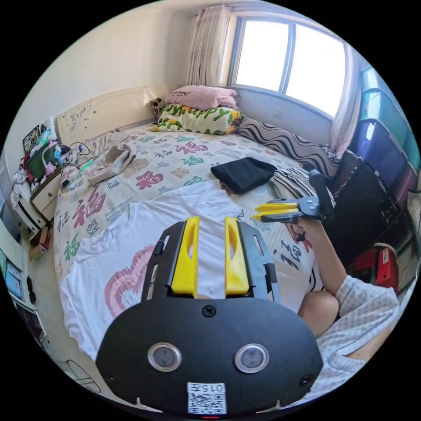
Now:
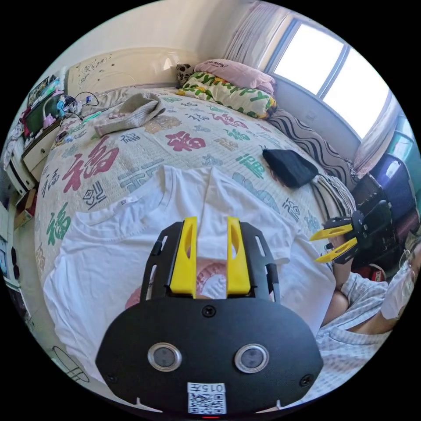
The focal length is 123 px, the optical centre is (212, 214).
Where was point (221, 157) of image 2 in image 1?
[172, 186]
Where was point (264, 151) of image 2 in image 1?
[212, 168]
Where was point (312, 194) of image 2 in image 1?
[270, 192]
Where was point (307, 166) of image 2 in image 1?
[262, 167]
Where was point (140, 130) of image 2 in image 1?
[120, 176]
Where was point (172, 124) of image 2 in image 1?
[142, 167]
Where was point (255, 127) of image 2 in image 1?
[217, 146]
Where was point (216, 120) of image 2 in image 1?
[178, 152]
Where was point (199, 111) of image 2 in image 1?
[166, 146]
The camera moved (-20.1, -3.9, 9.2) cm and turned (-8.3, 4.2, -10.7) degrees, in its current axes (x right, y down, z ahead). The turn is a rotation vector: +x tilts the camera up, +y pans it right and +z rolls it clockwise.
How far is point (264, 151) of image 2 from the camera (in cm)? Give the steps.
In image 1: (212, 168)
Lens distortion: too large to triangulate
Estimated depth ≈ 42.4 cm
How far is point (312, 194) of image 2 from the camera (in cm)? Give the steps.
In image 1: (270, 192)
Lens distortion: too large to triangulate
Estimated depth ≈ 44.4 cm
